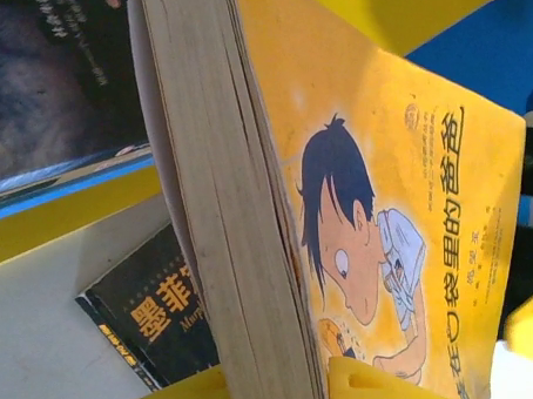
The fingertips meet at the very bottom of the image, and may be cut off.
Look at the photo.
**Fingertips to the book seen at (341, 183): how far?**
54 mm.

